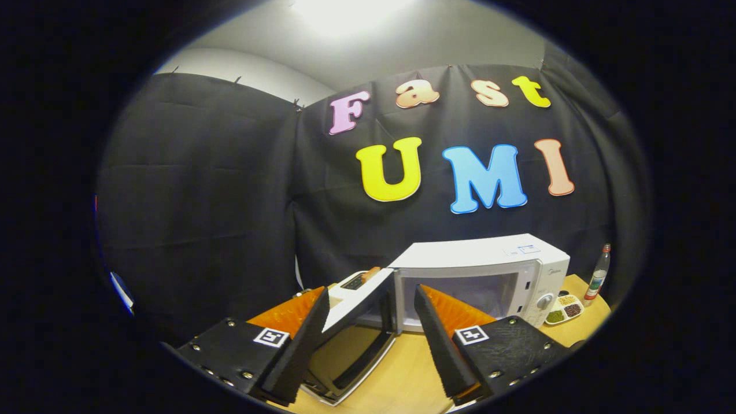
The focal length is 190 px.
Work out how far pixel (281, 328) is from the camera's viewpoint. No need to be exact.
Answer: approx. 8 cm
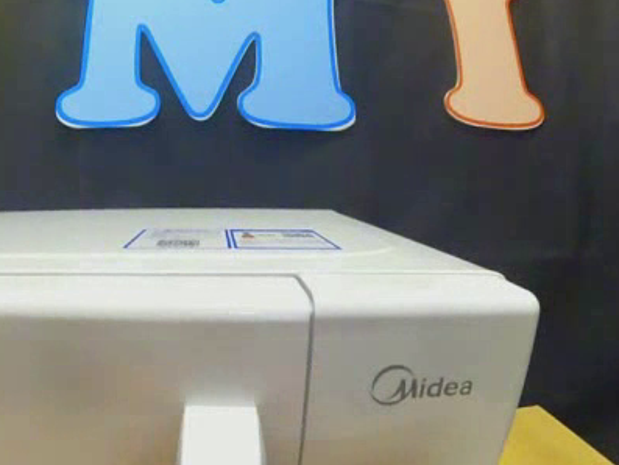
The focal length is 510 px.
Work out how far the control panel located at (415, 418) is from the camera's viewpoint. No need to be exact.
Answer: approx. 13 cm
